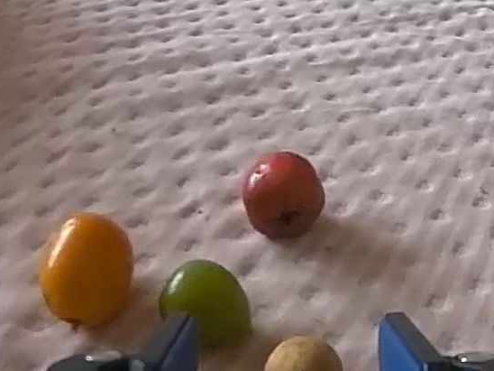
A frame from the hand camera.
### Camera directions only: what left/right, up/down and forward/back move takes the pink quilted cover at (x=367, y=79) to the red fruit at (x=281, y=194)? (in mm)
left: 44 millimetres, down: 56 millimetres, back: 109 millimetres

### Relative to the pink quilted cover at (x=367, y=79), is the orange-yellow fruit at (x=86, y=270) farther from or closer to the camera?
closer

### Is the red fruit at (x=281, y=194) too wide for the fingers, given they open to 20 millimetres? Reply YES or NO.
YES

### In the picture, would the red fruit at (x=281, y=194) be moved right or left to get to the orange-yellow fruit at (x=86, y=270)?
left

### Starting from the pink quilted cover at (x=367, y=79), which way in the image do you go to reach the orange-yellow fruit at (x=86, y=270): up or down?
down

